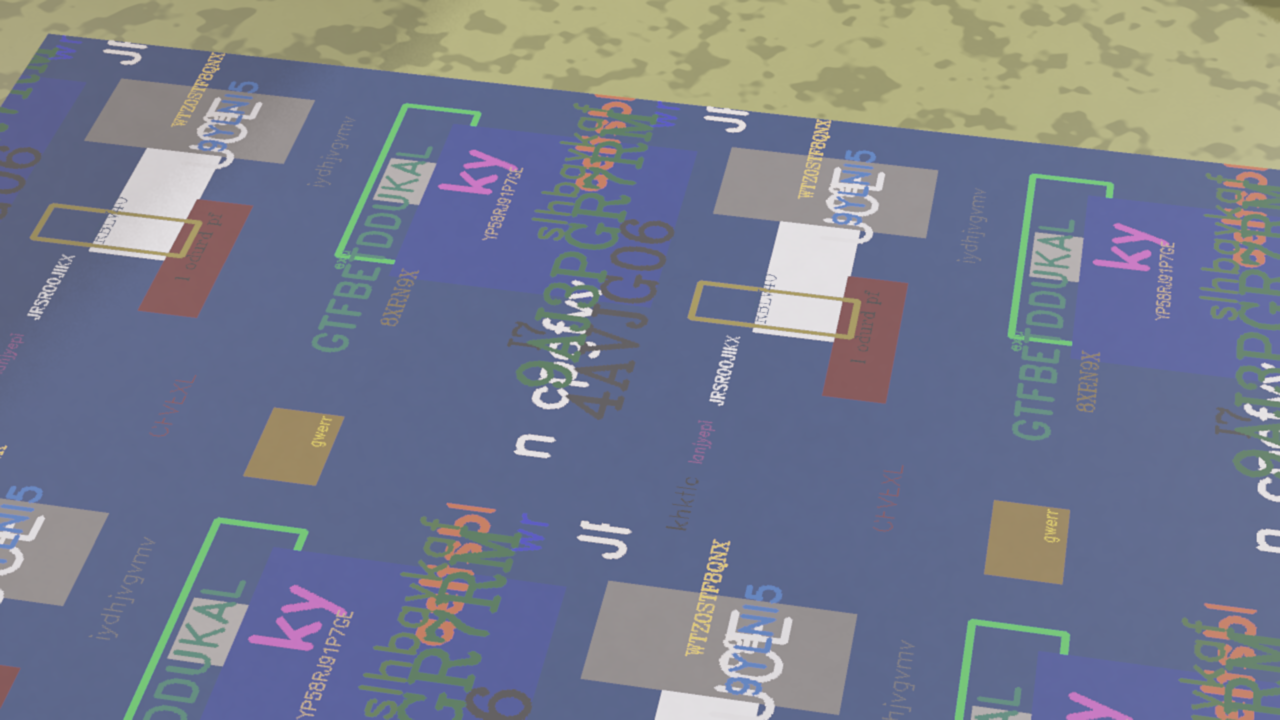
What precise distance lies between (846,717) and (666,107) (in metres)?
0.122

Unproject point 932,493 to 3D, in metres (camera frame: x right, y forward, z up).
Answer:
(0.035, 0.339, -0.016)

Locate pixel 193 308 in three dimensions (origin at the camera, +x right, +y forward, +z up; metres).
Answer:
(-0.058, 0.366, 0.007)

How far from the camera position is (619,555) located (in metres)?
0.330

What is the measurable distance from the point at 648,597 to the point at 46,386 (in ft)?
0.279

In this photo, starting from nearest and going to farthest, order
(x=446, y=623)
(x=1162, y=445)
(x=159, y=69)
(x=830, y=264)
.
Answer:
(x=446, y=623) < (x=1162, y=445) < (x=830, y=264) < (x=159, y=69)

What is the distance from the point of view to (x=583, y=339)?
0.362 m

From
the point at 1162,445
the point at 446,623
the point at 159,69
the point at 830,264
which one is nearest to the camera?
the point at 446,623

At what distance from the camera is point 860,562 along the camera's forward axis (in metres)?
0.330

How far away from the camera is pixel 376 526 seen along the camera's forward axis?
1.095ft

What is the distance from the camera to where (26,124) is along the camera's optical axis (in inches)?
15.71

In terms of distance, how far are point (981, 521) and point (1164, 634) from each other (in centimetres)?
2.7

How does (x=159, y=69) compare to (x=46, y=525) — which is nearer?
(x=46, y=525)

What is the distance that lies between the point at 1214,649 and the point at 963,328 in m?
0.063

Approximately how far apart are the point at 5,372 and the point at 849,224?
0.114m

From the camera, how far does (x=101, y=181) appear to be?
1.274 feet

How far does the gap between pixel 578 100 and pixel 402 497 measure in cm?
8.8

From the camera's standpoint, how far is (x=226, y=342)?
0.361 m

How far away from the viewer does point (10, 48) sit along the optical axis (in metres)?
0.445

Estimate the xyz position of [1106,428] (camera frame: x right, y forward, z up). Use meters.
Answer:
(0.058, 0.349, -0.009)

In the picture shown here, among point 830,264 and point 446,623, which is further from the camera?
point 830,264

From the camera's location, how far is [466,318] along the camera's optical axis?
365mm
